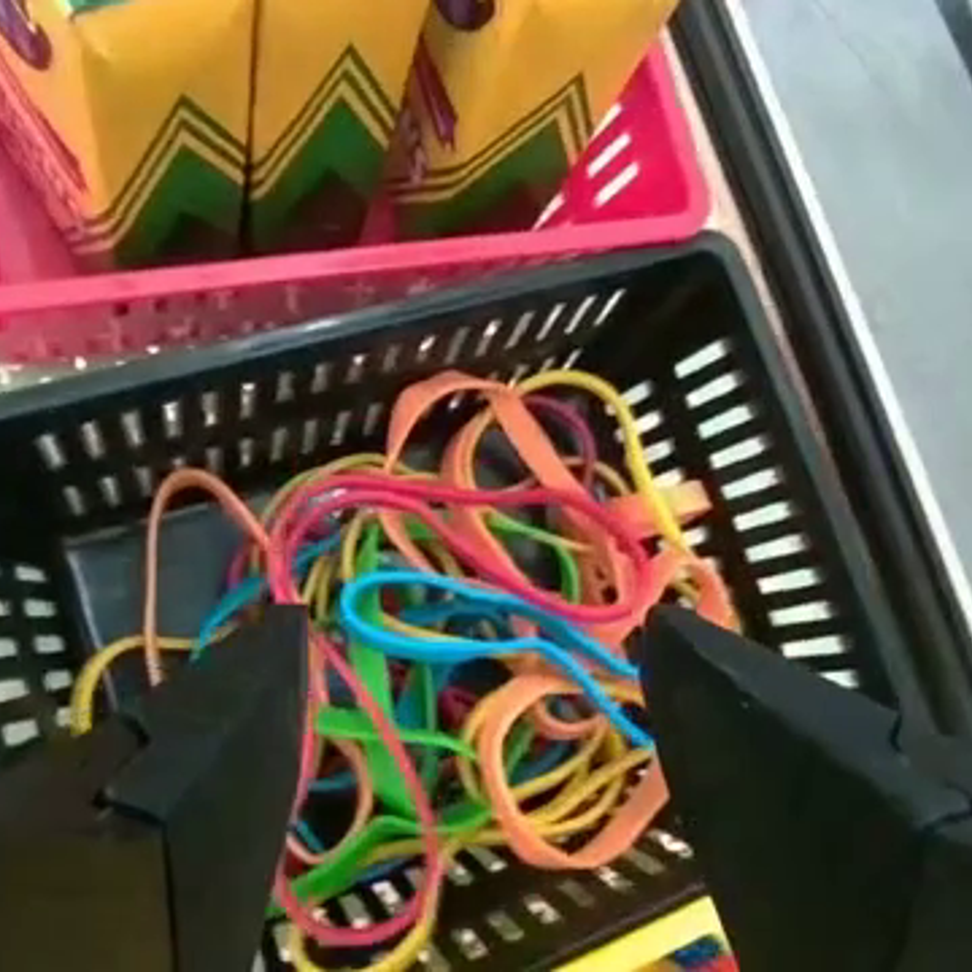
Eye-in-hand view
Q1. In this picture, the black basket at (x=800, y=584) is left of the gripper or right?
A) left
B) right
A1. B

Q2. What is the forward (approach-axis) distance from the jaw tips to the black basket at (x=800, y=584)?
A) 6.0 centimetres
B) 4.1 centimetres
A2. A

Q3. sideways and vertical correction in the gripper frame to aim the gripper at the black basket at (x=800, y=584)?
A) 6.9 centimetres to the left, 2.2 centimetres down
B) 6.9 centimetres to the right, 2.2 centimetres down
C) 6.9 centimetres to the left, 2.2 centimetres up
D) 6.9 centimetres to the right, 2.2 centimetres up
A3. B

